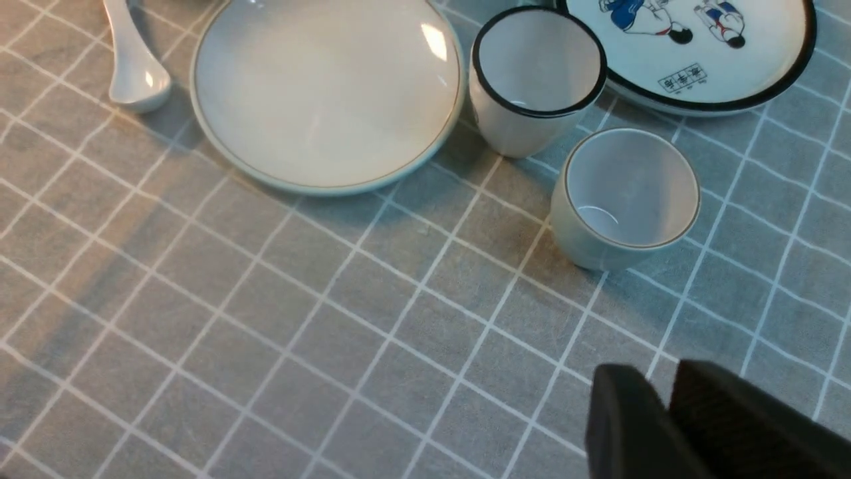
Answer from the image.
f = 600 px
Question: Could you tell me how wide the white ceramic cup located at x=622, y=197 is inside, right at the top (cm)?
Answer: 6.8

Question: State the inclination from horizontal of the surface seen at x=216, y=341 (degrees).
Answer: 0

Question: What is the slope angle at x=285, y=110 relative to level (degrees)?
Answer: 6

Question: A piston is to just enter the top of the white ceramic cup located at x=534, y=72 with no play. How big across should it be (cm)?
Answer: 6.8

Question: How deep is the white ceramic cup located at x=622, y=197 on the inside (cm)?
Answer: 7.1

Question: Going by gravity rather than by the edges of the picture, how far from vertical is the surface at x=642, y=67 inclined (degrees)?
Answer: 88

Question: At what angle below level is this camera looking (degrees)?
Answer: 70

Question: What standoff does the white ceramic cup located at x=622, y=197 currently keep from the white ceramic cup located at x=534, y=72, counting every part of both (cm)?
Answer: 1.1

